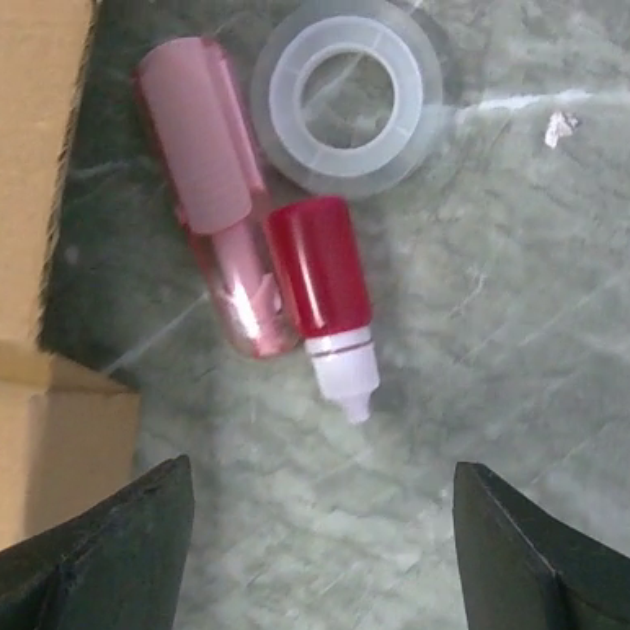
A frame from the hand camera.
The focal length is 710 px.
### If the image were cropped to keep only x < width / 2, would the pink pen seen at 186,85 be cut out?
no

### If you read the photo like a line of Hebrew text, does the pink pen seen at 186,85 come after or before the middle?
after

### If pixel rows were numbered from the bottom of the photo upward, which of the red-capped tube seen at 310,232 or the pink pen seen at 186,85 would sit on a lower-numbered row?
the red-capped tube

